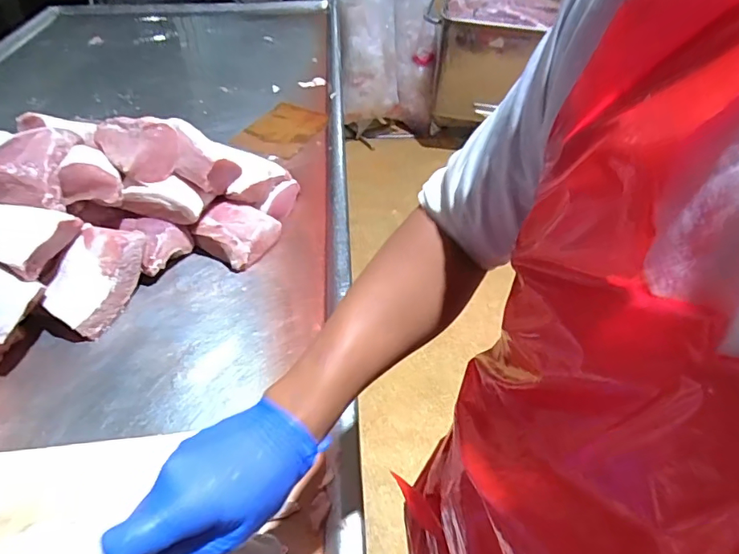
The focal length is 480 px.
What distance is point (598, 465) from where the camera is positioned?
207mm

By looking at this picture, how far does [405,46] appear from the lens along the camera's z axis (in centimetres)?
264.6

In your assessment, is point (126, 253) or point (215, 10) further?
point (215, 10)

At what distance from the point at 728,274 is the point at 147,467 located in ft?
1.429

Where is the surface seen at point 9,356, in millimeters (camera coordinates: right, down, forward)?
(-544, 120, 731)

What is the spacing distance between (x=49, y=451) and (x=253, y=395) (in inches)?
11.10

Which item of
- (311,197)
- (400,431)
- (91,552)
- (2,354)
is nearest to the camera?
(91,552)

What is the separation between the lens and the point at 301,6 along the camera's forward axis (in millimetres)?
2028

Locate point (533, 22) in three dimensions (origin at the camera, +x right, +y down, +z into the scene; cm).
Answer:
(82.2, -127.7, 242.3)

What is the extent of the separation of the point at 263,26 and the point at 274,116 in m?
0.768

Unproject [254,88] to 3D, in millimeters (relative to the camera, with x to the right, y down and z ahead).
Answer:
(-348, -569, 1463)

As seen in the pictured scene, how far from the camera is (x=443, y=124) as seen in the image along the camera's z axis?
281.8 centimetres

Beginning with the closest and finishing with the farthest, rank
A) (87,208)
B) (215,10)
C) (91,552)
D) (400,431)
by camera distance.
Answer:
(91,552) < (87,208) < (400,431) < (215,10)

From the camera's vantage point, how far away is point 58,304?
29.12 inches

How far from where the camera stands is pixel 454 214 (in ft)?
1.222

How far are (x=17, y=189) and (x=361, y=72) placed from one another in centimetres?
217.9

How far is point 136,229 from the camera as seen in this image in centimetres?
83.6

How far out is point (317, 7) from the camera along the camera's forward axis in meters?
2.056

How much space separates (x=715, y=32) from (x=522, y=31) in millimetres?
2613

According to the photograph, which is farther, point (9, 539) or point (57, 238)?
point (57, 238)

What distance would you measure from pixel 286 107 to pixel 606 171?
1279mm

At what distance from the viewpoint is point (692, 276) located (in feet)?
0.573

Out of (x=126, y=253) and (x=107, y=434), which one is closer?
(x=107, y=434)
